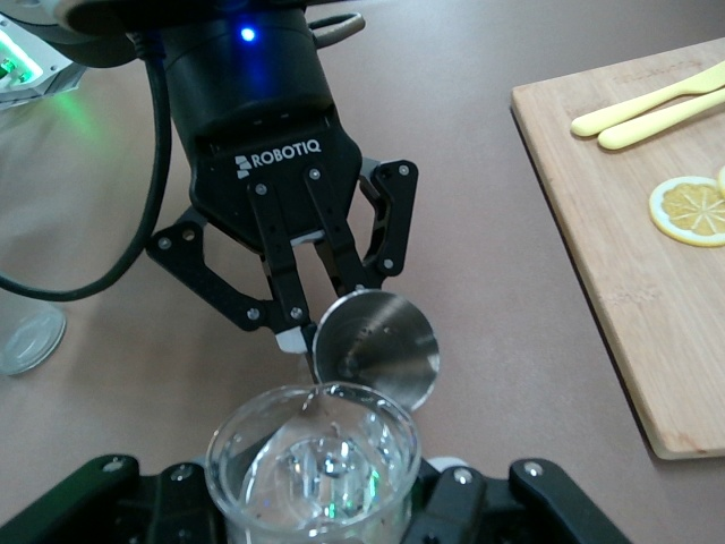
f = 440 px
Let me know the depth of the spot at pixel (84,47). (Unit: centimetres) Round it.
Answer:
22 centimetres
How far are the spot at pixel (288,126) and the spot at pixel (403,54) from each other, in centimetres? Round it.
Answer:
39 centimetres
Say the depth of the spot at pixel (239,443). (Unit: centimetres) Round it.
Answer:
12 centimetres
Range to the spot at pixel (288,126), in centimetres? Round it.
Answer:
19 centimetres
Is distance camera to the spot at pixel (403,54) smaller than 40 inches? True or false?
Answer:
true
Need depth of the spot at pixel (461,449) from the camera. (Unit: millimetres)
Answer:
261 millimetres
